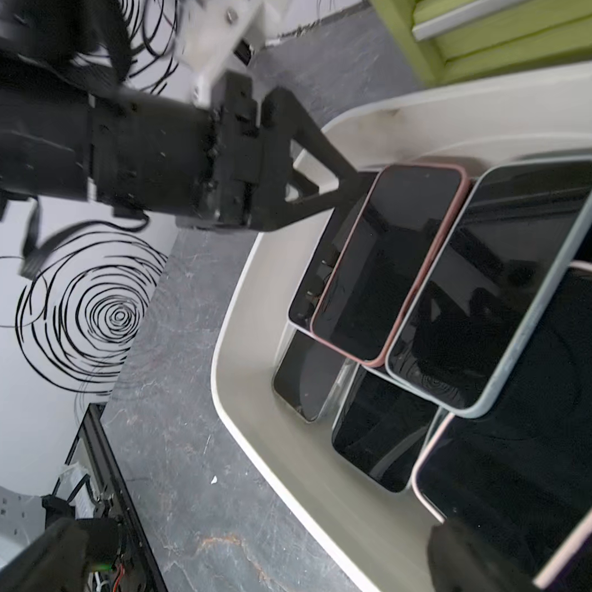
Relative to the gripper, how far over to the left or right is the pink-cased phone located at (426, 164) in cm? Answer in JSON. Positive means right. Answer: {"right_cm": 13.3}
Still short of the pink-cased phone located at (426, 164) after the jaws advance 20 centimetres straight ahead? Answer in JSON. Answer: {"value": true}
